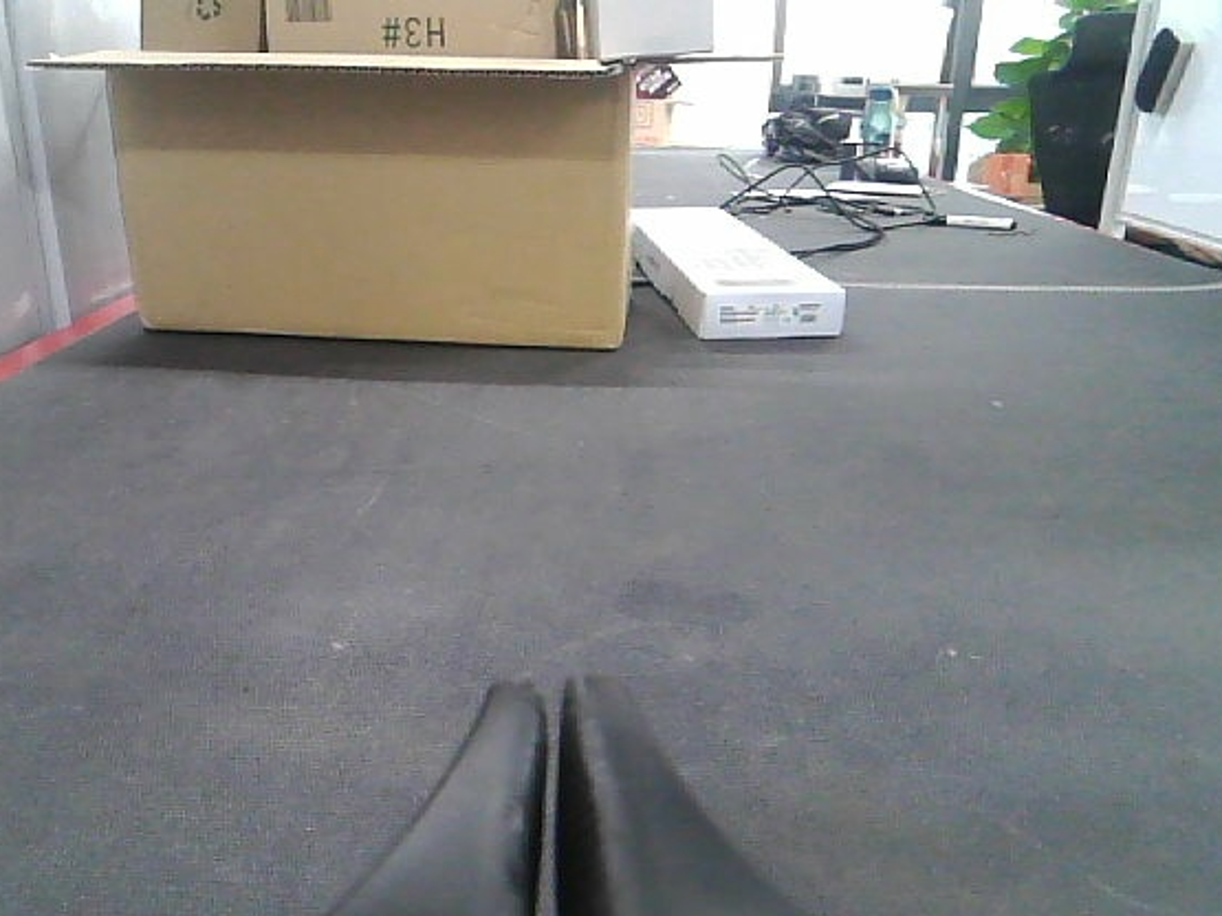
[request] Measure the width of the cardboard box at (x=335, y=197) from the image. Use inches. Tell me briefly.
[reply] Side to side, the width of the cardboard box at (x=335, y=197) is about 9.8 in.
